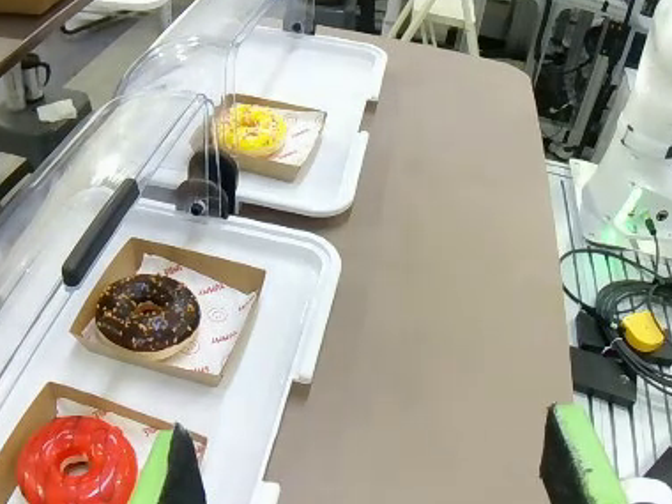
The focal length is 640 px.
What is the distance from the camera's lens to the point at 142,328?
0.513 meters

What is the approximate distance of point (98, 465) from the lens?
42.3cm

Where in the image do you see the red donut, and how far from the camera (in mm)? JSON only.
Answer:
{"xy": [76, 465], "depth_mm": 436}

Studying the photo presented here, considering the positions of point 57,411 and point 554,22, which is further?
point 554,22

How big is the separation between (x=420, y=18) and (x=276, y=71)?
1088mm

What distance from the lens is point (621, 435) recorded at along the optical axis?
2.354ft

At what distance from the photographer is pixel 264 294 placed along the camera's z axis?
60.7cm

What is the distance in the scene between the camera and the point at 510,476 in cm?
50.7

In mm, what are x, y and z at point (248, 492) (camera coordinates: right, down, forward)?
(-65, 181, 456)

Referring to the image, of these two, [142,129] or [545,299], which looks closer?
[142,129]

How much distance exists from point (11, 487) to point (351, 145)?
1.850ft

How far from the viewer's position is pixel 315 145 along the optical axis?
0.783 metres

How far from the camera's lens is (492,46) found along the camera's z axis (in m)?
3.000

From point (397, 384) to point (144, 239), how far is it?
0.274 m

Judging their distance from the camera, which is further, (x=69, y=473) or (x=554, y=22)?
(x=554, y=22)

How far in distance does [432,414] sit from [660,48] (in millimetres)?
654

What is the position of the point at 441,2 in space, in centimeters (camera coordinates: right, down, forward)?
(33.7, -78.6, 190.7)

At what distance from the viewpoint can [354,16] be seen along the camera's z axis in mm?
2688
